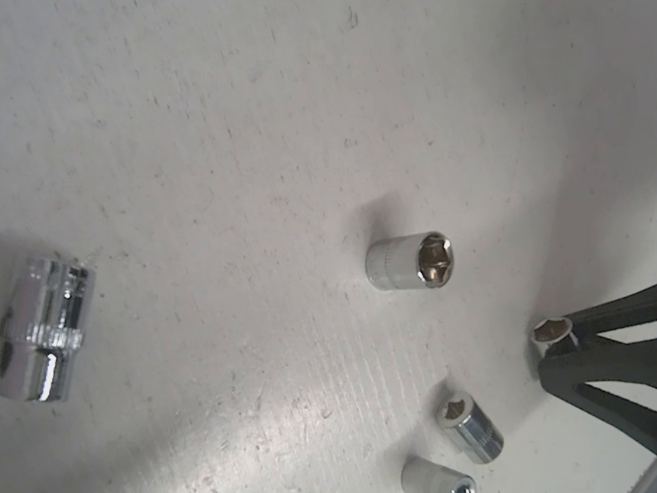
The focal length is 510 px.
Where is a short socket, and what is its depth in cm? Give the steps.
Position in the image: (411, 262)
Endpoints: (365, 262), (453, 259)
Size in the image = √((453 − 365)² + (262 − 259)²) = 88 px
Actual size ≈ 2.7 cm
Distance = focal length × actual size ÷ size in the image = 510 × 2.7 ÷ 88 = 15.6 cm
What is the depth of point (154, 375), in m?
0.133
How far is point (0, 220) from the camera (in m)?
0.112
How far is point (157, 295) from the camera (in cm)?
13.2
